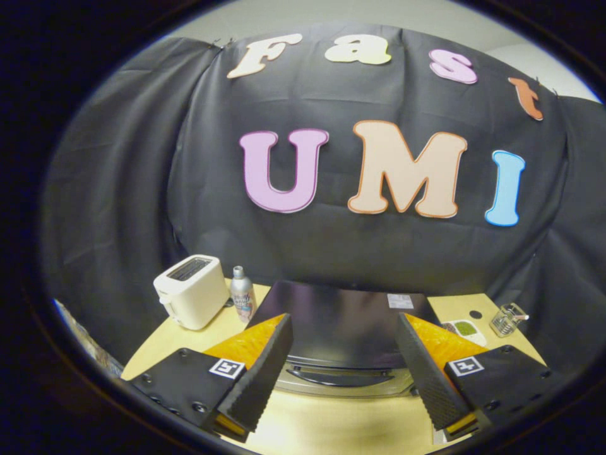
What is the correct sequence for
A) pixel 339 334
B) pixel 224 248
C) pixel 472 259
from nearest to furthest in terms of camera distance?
1. pixel 339 334
2. pixel 472 259
3. pixel 224 248

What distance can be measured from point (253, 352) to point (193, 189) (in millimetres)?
814

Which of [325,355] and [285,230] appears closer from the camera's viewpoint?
[325,355]

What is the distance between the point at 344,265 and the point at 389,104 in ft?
2.02

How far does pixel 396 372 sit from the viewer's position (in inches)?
7.44

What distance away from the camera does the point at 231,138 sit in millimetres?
645

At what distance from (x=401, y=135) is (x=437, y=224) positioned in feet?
1.10

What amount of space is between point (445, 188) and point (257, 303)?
0.73 meters

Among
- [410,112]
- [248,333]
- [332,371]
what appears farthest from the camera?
[410,112]

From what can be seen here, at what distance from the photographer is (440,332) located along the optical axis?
0.09 metres

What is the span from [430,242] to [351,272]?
29.0 centimetres

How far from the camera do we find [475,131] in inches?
16.60

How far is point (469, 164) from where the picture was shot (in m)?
0.46

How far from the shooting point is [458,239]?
21.13 inches

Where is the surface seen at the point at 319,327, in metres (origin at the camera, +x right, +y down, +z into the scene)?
(0.019, 0.179, 0.291)

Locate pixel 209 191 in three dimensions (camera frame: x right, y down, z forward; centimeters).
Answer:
(-36.1, -15.4, 72.3)

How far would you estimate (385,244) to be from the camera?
0.61m

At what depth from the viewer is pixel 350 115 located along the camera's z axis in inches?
20.66

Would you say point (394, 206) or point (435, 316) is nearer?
point (435, 316)

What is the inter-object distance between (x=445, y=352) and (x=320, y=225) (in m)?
0.59

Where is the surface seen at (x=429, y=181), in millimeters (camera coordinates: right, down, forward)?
(368, -166, 518)

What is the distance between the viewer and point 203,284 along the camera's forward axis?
1.616ft

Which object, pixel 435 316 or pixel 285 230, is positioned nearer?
pixel 435 316
